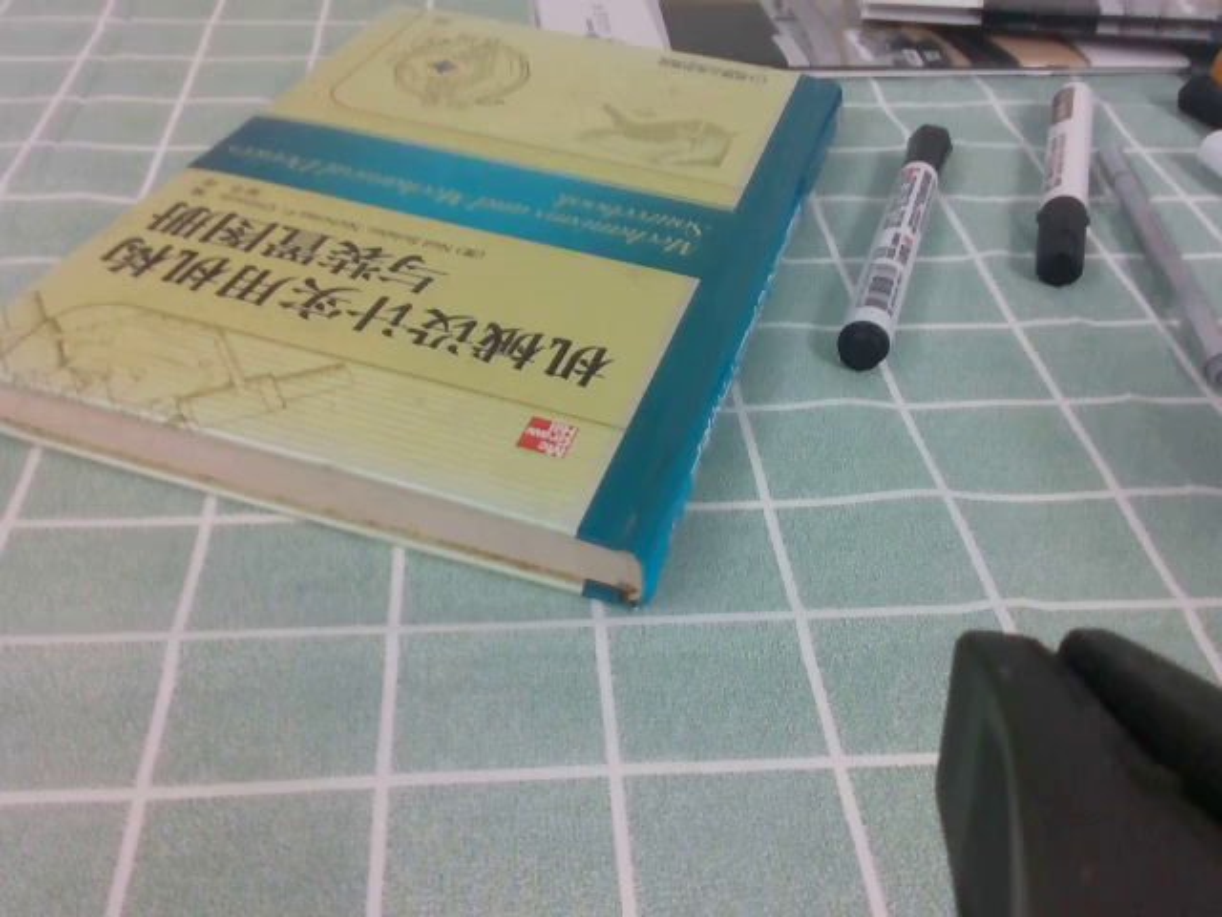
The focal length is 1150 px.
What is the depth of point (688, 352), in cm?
31.7
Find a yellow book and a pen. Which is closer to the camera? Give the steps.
Yellow book: pixel (401, 289), depth ~ 33.3 cm
Pen: pixel (894, 245), depth ~ 38.5 cm
Comparison: 33.3 < 38.5
Answer: yellow book
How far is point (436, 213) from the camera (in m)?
0.364
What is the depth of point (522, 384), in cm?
30.4
